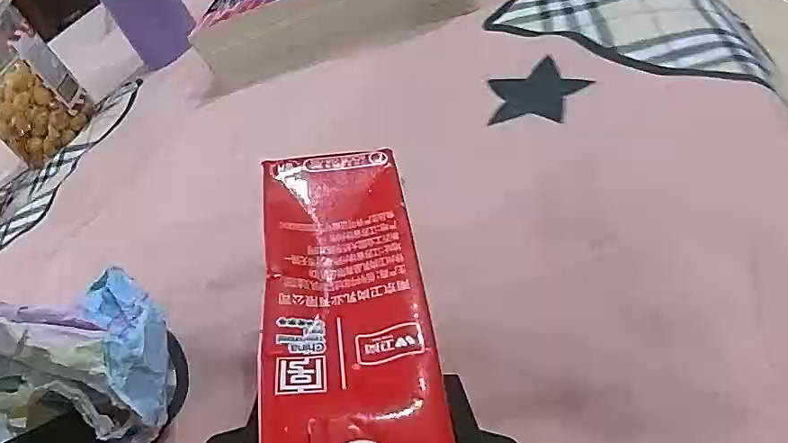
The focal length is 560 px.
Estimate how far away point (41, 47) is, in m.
0.420
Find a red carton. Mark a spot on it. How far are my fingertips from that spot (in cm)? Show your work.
Where the fingertips would meet: pixel (360, 398), depth ≈ 12.9 cm
Red carton: pixel (356, 438), depth ≈ 8.3 cm
Ahead = object depth − fingertip depth = 8.3 − 12.9 = -4.6 cm
Right of the fingertips ≈ -0.1 cm
Down from the fingertips ≈ -0.7 cm
Distance = √(ahead² + right² + down²) = √((-4.6)² + (-0.1)² + (-0.7)²) = 4.7 cm
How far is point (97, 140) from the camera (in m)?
0.405
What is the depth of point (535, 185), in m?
0.178
